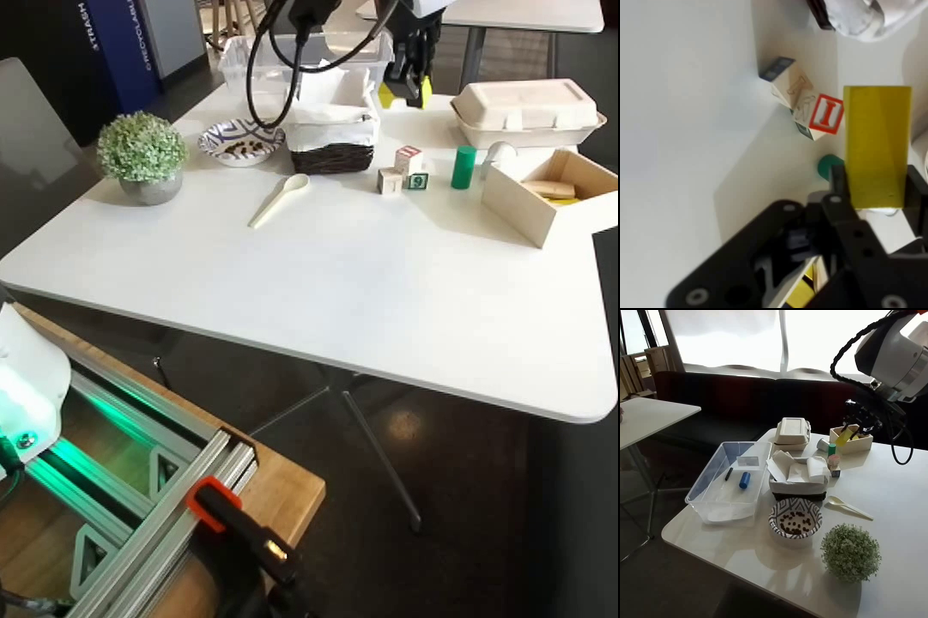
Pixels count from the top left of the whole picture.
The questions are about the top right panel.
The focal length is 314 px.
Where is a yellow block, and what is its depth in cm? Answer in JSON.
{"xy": [877, 132], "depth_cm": 14.5}
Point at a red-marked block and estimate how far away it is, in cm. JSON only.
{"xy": [818, 112], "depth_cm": 25.5}
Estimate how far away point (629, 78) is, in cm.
23.5
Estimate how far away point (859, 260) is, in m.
0.085
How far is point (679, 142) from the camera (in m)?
0.269
